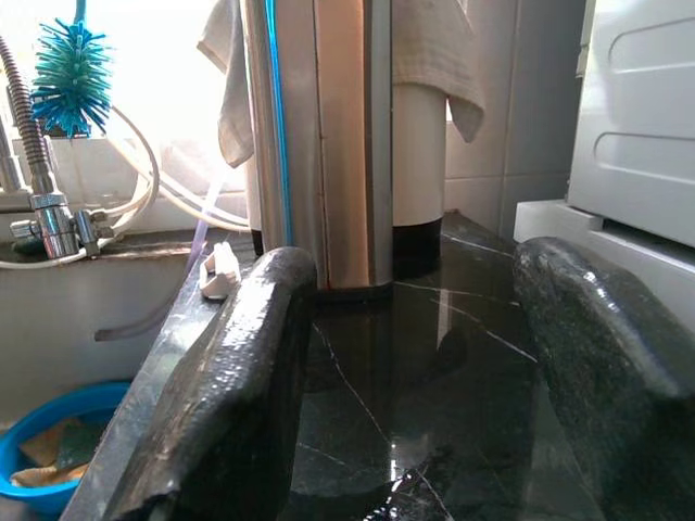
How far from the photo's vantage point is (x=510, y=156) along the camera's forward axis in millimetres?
586

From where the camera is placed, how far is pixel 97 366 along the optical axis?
21.03 inches

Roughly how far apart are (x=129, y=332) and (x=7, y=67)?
304 millimetres

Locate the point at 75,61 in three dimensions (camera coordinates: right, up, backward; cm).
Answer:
(-21.3, 15.1, -34.2)

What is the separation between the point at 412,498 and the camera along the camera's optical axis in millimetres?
173

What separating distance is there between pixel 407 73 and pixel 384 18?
88 mm

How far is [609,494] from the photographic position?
0.214 ft

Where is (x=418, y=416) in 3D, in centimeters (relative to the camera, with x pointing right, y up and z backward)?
(3.7, -8.4, -22.1)

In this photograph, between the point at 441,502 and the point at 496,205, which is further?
the point at 496,205

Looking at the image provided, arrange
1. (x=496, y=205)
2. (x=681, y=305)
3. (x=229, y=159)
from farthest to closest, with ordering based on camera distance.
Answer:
(x=496, y=205) > (x=229, y=159) > (x=681, y=305)

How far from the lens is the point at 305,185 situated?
1.043ft

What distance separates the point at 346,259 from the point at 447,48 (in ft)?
0.712

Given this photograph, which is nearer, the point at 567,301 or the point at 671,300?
the point at 567,301

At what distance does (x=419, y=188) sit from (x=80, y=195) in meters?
0.388

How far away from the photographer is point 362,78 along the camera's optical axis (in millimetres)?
293

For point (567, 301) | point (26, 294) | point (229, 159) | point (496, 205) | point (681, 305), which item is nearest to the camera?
point (567, 301)

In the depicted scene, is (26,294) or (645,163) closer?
(645,163)

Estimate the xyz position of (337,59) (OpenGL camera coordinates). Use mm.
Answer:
(-6, 129, -289)

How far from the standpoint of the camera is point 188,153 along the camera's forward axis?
1.703 feet

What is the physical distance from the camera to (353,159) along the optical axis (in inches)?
12.28

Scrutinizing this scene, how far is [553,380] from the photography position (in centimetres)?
8.2

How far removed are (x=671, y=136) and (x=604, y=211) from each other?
8.5cm

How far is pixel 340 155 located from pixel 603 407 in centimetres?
26.6
